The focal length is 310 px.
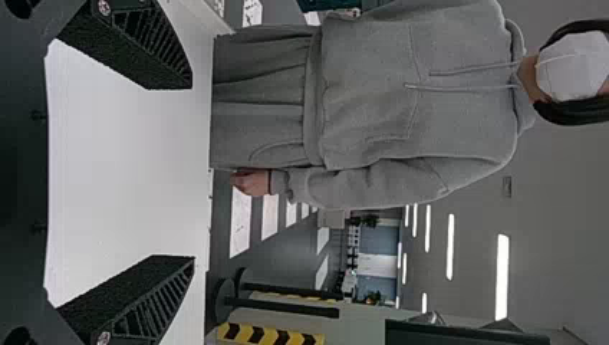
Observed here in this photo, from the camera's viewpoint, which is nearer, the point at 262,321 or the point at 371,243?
the point at 262,321

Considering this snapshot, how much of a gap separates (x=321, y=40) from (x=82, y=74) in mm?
457

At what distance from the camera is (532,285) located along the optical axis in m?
3.041

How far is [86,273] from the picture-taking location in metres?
0.355

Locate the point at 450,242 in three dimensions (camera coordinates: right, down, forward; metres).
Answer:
(2.689, 1.358, 5.934)

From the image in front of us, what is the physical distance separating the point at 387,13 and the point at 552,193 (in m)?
2.985

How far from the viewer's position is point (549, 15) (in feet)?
9.861

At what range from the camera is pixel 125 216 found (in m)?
0.409

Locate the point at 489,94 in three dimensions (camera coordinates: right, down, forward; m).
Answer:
(0.379, -0.163, 0.654)

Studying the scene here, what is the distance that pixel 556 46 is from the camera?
60.7cm

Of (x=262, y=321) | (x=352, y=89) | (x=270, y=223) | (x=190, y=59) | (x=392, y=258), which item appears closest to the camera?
(x=190, y=59)

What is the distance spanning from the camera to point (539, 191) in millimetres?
3004

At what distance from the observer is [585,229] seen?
2370mm

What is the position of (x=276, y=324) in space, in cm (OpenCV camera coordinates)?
(-25.0, 116.1, 235.7)

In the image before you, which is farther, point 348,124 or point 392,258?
point 392,258

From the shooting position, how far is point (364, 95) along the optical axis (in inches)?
24.88

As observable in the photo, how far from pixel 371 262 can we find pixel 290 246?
1071.0cm

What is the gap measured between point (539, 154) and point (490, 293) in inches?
79.47

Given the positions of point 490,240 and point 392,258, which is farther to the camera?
point 392,258

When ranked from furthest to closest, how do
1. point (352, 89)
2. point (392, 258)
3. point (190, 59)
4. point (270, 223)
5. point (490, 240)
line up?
1. point (392, 258)
2. point (490, 240)
3. point (270, 223)
4. point (352, 89)
5. point (190, 59)

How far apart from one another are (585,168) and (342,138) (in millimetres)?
2700

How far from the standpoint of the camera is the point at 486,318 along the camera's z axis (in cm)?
411.5

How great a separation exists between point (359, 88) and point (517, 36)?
0.403m
